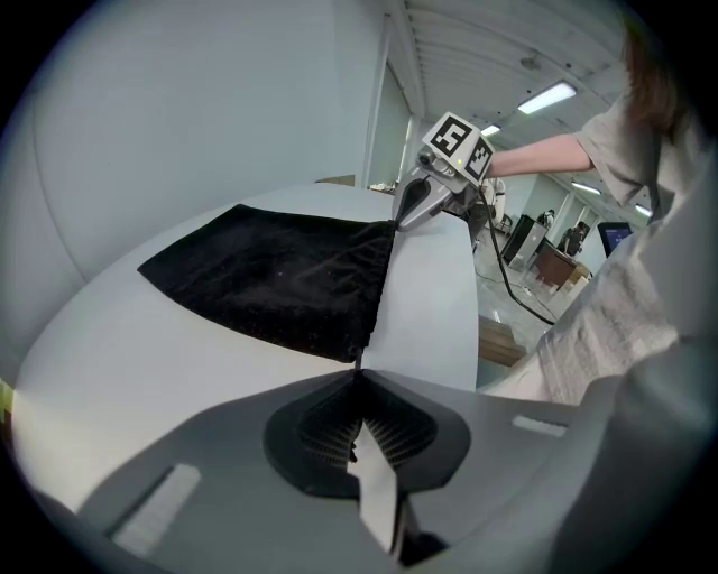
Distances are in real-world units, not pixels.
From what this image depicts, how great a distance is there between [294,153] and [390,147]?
2792 mm

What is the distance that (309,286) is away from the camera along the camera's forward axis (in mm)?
168

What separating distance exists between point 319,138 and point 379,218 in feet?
2.686

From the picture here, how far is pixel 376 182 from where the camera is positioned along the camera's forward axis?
248.0cm

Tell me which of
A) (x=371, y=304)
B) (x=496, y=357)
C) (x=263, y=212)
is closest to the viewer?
(x=371, y=304)

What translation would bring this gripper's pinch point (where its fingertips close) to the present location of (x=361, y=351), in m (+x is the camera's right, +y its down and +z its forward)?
(-0.005, -0.001, 0.020)

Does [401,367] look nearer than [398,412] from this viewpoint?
No

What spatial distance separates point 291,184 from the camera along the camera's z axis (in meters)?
0.725

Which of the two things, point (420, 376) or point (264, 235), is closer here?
point (420, 376)

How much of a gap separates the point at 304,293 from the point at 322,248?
8.8 cm

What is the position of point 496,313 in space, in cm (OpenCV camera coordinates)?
(178.9, 35.8, 181.6)

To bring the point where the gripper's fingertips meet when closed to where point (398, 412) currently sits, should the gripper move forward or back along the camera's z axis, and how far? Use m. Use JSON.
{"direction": "back", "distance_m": 0.042}

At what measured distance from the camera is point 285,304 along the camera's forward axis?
0.472 feet

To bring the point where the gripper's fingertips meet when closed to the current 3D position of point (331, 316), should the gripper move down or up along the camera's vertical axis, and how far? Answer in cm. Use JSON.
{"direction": "up", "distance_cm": 2.7}

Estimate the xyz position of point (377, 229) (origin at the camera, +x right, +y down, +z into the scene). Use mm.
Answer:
(31, -92, 265)

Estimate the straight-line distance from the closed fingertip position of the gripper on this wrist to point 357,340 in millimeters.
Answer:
24

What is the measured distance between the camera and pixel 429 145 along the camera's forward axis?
198 mm

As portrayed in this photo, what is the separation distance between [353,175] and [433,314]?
1.542m

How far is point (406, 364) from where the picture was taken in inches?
4.99

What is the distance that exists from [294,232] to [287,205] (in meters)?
0.180

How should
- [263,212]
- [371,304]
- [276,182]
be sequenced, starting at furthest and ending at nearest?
[276,182] → [263,212] → [371,304]

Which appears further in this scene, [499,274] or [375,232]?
[499,274]

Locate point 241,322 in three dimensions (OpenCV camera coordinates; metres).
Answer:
(-0.102, 0.032, 0.128)

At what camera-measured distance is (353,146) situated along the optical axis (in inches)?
44.46

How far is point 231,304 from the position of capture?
0.137 metres

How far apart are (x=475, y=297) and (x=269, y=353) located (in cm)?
24.4

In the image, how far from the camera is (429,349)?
139mm
